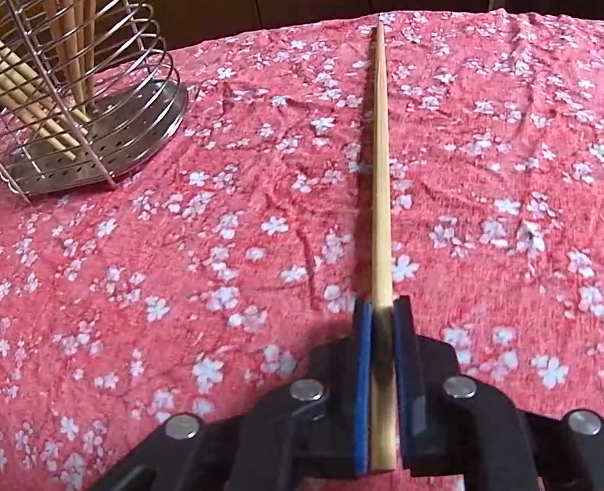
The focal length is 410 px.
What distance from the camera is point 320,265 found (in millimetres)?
146

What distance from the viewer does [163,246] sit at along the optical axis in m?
0.168

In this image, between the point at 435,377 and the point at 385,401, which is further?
the point at 385,401

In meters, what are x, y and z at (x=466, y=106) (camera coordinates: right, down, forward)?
(0.082, -0.071, 0.184)

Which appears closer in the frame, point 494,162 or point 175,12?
point 494,162

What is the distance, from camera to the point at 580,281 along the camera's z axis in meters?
0.118

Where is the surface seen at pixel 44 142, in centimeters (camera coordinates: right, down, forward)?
(-18.0, -6.3, 22.8)

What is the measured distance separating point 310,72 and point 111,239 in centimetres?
14.5

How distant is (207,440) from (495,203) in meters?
0.133

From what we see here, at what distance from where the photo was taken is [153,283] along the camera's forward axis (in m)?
0.157

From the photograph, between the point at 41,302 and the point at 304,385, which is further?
the point at 41,302

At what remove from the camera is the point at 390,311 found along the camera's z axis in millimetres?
123

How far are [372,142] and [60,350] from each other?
0.555 feet

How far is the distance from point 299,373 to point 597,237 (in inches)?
4.85

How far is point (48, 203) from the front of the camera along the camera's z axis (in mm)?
207

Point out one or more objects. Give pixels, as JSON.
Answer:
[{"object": "wire utensil holder", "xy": [88, 158]}]

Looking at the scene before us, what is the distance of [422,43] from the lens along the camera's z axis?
8.92 inches

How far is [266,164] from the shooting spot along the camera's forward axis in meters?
0.183
